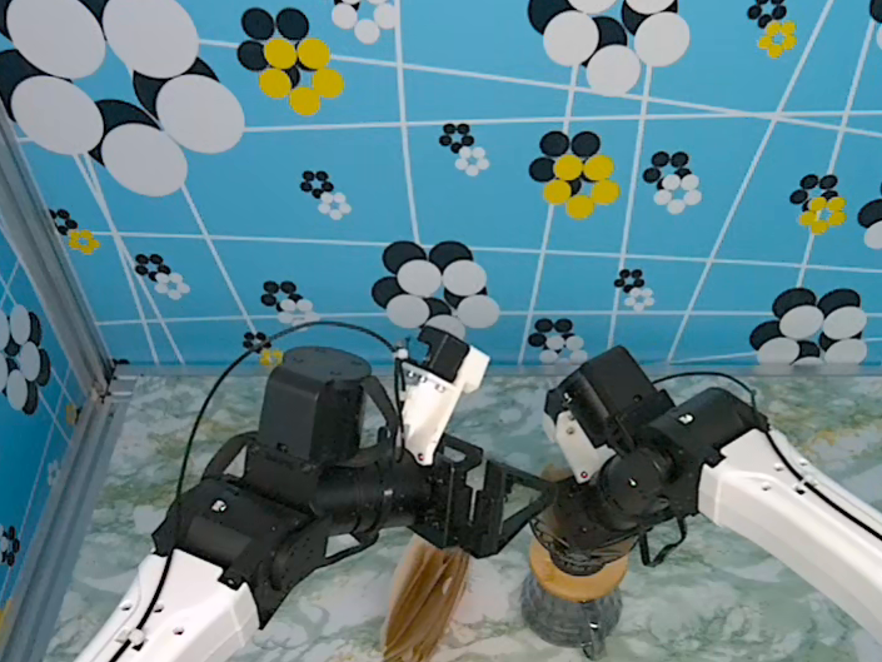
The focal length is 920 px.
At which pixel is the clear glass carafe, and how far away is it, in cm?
(588, 625), 90.1 cm
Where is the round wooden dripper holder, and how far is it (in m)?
(578, 588), 0.904 m
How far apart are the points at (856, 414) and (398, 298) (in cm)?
60.8
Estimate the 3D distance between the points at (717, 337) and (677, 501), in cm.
63.9
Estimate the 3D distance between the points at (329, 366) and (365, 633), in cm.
47.6
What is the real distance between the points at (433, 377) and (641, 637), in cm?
47.6
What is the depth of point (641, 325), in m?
1.224
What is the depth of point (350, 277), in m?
1.172
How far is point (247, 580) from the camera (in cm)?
51.1
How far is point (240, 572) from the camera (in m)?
0.511
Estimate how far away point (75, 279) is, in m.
1.153
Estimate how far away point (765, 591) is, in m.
1.018
